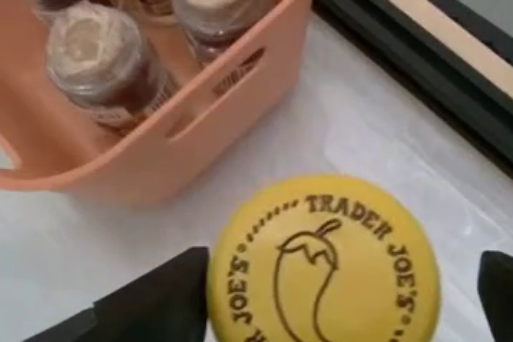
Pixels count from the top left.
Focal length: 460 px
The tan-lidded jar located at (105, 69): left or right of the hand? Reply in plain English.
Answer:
The lateral correction needed for the tan-lidded jar located at (105, 69) is to the left.
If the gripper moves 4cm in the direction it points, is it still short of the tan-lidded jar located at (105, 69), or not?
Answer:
yes
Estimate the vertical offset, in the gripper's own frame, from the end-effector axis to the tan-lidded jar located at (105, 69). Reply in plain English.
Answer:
The TCP, moving up or down in gripper coordinates to center on the tan-lidded jar located at (105, 69), needs to go 37mm up.
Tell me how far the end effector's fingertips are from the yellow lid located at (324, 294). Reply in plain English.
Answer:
The distance separating the yellow lid located at (324, 294) from the fingertips is 21mm.
